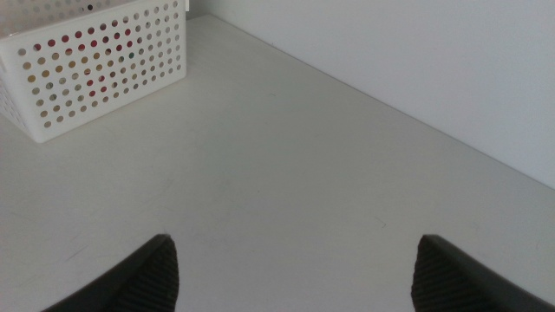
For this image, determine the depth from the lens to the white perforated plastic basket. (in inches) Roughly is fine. Roughly 17 inches.
